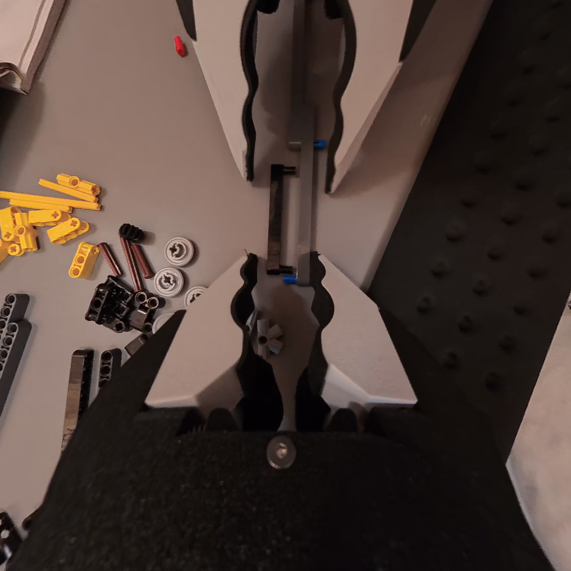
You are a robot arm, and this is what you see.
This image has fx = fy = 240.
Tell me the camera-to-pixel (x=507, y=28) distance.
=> 0.143 m
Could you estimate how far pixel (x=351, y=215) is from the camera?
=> 0.155 m
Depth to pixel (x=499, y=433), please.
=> 0.124 m
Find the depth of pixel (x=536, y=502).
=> 0.137 m
